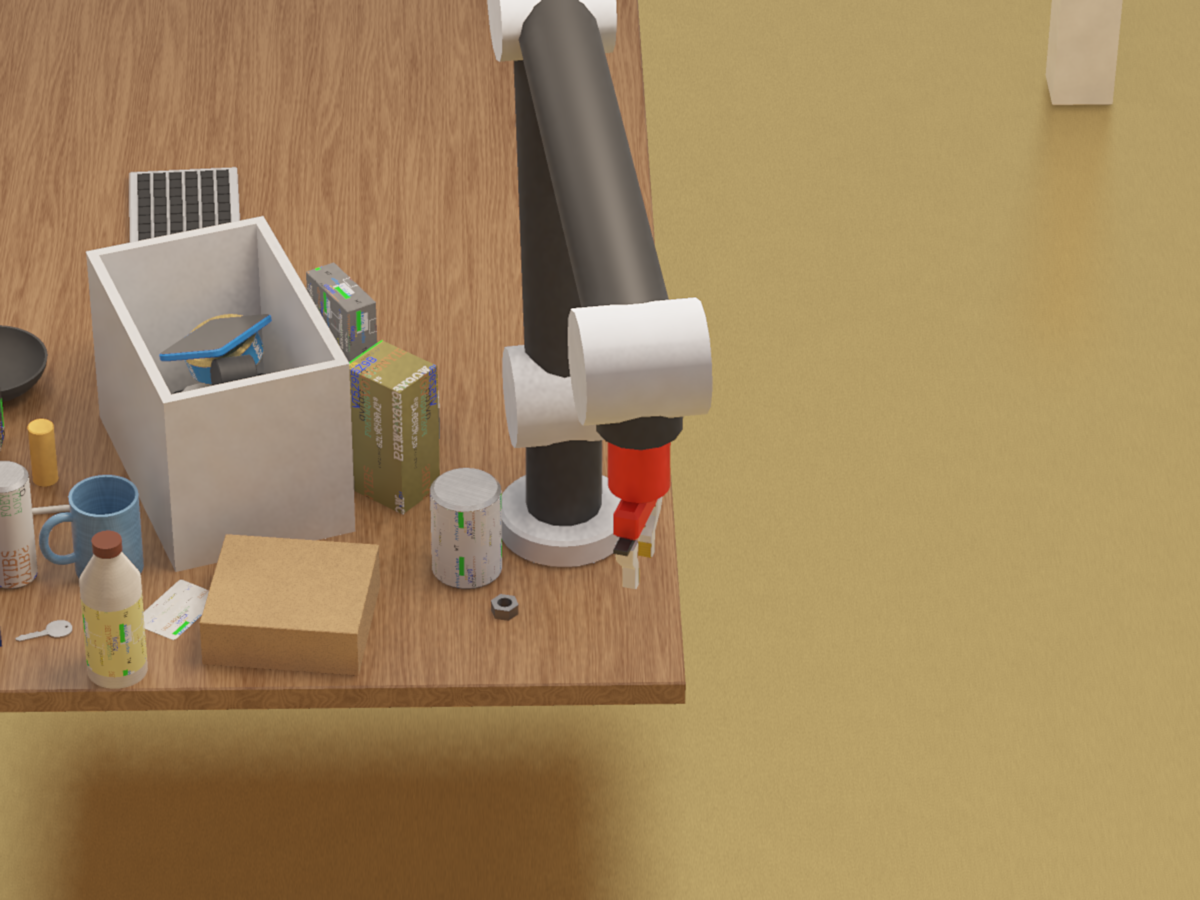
**Is the distance from the camera to point <195, 719> greater than the distance to the cylinder at <43, 452>?**
yes

**I want to know how far the key at <51, 631> is from the camera. Give it in centimetres.**
414 centimeters

**How much farther off is point <317, 10> than the box at <290, 605>, in centimetres?**
109 centimeters

**Can you tell if the can at <466, 528> is more than 200 centimeters away from the camera?**
yes

